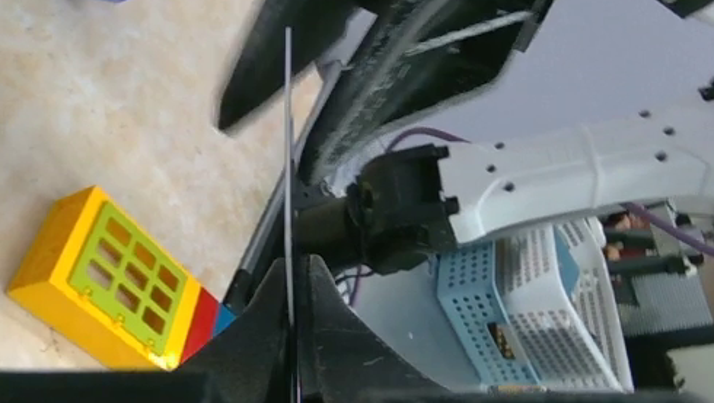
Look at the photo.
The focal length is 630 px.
| the spot at (330, 6) distance to camera | 17 cm |
| the spot at (446, 80) distance to camera | 18 cm |
| the spot at (131, 277) distance to camera | 34 cm |
